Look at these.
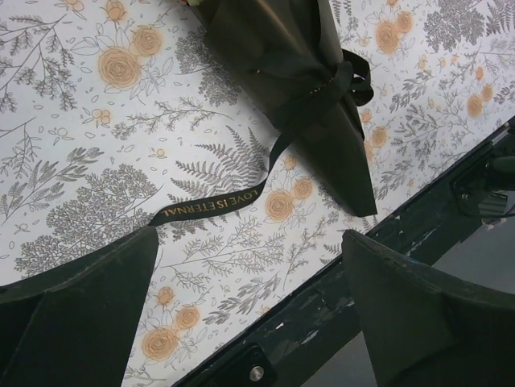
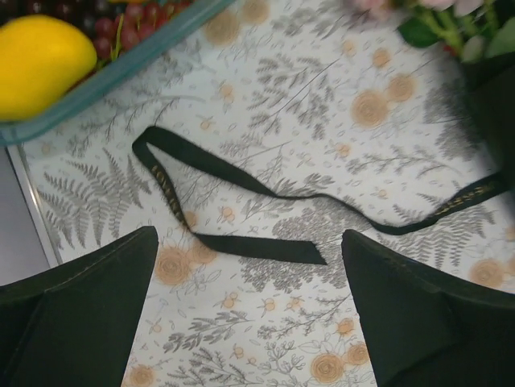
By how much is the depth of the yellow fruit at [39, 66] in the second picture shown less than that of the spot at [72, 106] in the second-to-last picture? 5.5 cm
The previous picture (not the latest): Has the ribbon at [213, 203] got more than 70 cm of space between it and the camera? no
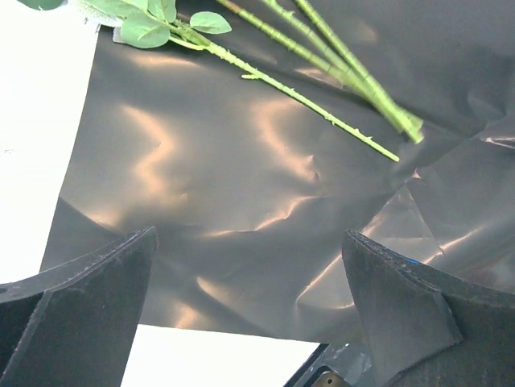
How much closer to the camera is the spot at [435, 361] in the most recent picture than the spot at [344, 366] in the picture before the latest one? 30.0 cm
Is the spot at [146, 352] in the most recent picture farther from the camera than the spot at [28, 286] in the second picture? yes
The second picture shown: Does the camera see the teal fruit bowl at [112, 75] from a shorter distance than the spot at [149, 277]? no
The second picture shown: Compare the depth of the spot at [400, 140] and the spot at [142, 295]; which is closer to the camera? the spot at [142, 295]
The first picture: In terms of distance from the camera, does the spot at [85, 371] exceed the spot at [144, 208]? no
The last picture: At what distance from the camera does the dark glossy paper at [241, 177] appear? 29.7 cm
